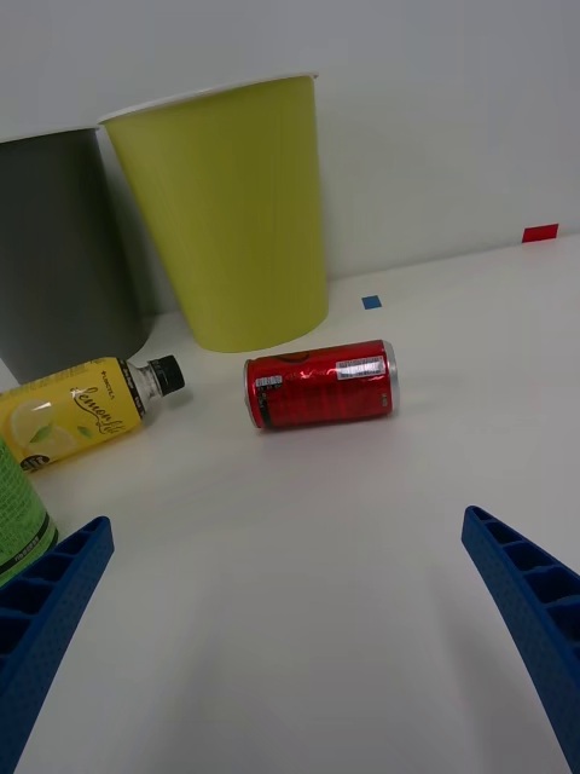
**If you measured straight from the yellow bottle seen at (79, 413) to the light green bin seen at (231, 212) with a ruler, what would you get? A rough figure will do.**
around 21 cm

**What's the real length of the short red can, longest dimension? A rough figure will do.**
around 10 cm

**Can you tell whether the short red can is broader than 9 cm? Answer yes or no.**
no

